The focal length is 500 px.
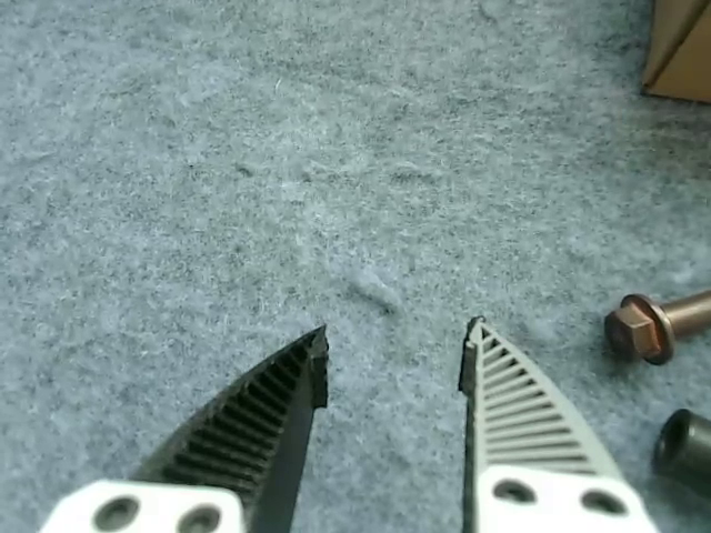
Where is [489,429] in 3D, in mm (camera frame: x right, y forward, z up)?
(24, 90, -29)

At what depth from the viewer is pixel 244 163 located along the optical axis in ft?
0.616

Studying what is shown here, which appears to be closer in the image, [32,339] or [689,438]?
[689,438]

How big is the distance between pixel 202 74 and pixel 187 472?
171 mm

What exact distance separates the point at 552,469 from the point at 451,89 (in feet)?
0.473

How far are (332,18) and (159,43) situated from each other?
76 mm

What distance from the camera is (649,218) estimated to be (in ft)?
0.524

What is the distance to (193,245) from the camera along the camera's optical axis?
0.178 metres

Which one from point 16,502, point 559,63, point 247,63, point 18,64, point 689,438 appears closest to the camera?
point 689,438

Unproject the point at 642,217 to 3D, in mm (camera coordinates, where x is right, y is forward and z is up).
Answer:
(91, 160, 16)

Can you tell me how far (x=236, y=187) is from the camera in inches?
7.26

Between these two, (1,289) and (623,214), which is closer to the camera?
(623,214)

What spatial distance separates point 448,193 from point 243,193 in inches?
2.89

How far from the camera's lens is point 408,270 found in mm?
165

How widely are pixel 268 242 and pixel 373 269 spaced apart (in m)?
0.038

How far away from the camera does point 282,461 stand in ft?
0.305

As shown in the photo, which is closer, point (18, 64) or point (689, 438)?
point (689, 438)

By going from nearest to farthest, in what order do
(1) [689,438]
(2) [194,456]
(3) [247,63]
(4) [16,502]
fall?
(2) [194,456] < (1) [689,438] < (4) [16,502] < (3) [247,63]

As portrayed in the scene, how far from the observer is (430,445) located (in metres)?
0.147

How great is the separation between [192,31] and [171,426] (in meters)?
0.162

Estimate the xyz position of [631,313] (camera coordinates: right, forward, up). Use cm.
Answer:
(7.6, 13.9, -1.3)

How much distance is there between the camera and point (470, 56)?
0.190 m

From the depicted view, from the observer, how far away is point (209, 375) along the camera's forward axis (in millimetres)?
160
